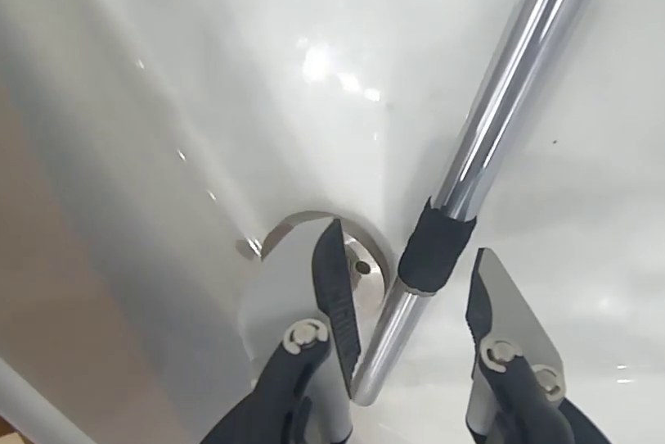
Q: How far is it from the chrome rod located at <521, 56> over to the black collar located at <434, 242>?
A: It's about 2.4 inches.
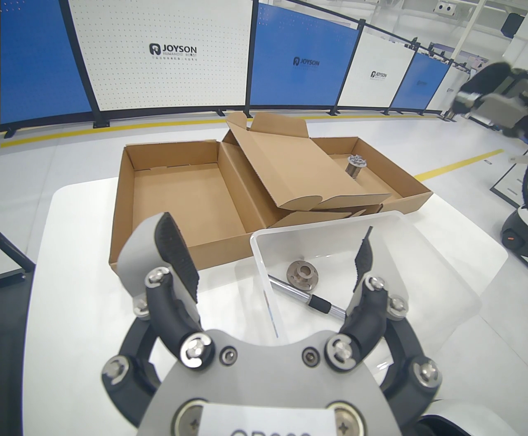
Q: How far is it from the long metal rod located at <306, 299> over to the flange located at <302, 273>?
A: It's about 1.7 inches.
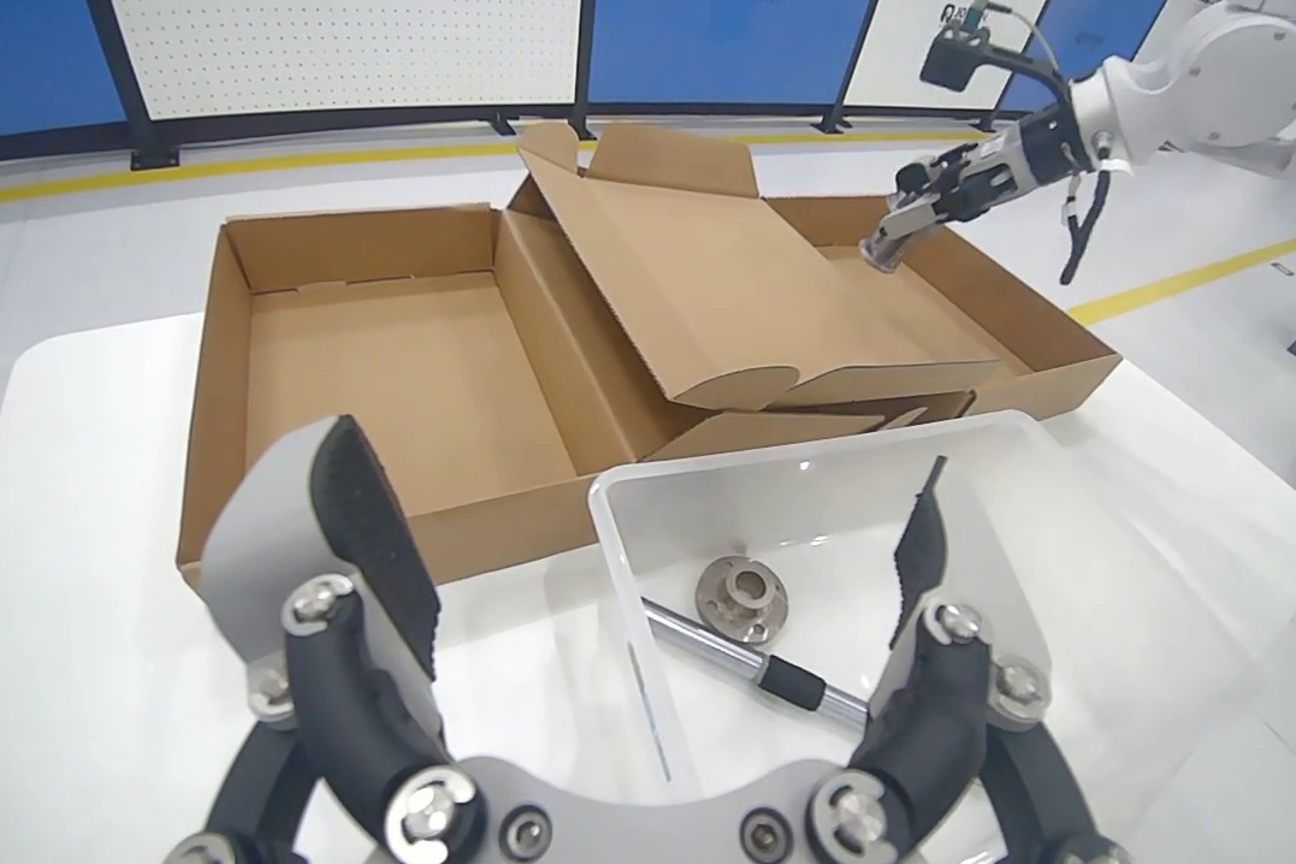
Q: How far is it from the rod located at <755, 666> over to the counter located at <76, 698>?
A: It's about 14.3 inches.
